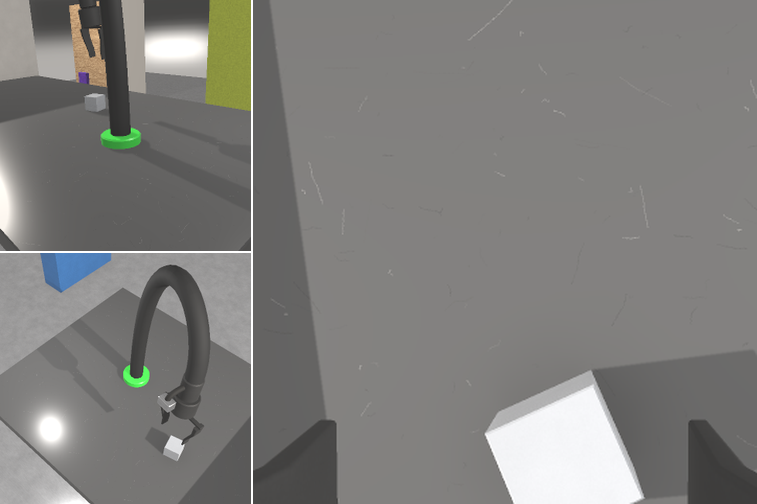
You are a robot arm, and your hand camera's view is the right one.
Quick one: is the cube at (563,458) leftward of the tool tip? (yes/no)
No.
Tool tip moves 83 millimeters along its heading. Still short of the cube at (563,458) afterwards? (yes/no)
Yes.
